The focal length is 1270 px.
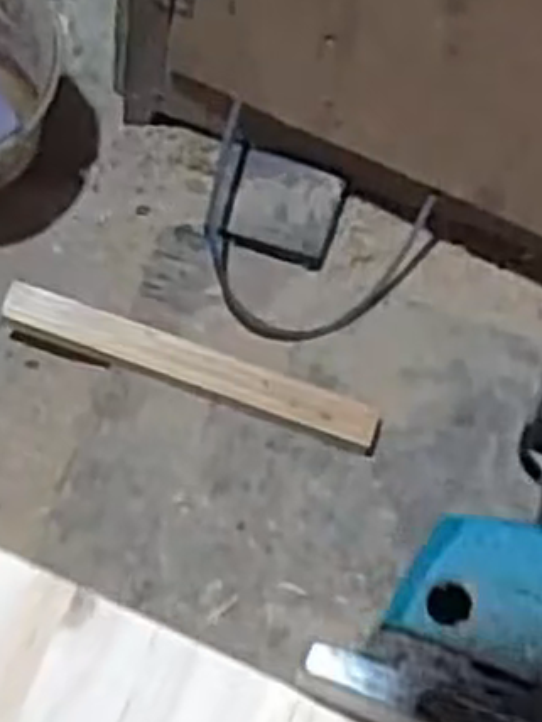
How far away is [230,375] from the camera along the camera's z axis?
112.3 cm

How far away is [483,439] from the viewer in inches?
46.11

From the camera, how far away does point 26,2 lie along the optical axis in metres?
1.08

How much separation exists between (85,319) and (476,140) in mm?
372

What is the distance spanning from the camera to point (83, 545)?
3.570ft

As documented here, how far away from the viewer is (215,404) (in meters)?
1.14

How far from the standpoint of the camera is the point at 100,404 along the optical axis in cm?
114.8

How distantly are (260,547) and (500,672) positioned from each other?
872 millimetres

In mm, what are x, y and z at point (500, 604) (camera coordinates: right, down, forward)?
(44, 47, 252)

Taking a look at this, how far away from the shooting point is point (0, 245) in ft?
3.97

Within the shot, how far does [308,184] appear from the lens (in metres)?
1.18

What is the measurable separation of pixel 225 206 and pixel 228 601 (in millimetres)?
362

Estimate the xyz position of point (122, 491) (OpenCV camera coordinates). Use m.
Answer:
(-0.131, 0.115, 1.114)

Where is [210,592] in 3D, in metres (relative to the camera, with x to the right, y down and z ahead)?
(-0.053, 0.199, 1.090)

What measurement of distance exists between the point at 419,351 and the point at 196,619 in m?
0.32

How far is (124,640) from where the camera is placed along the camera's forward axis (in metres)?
0.26

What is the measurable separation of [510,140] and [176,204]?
34.3 centimetres

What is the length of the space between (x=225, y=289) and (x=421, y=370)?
0.641ft
